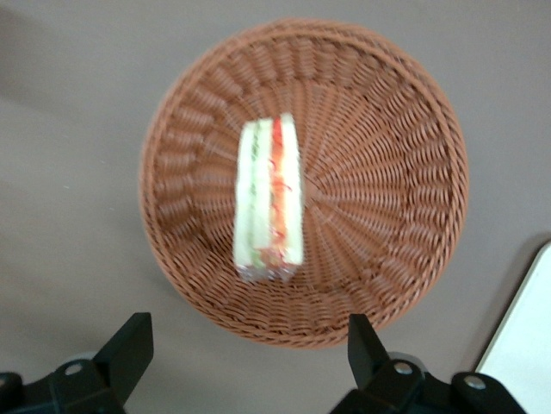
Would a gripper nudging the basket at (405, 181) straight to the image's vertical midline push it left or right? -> Left
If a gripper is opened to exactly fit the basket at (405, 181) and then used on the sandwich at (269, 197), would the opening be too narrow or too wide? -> Too wide
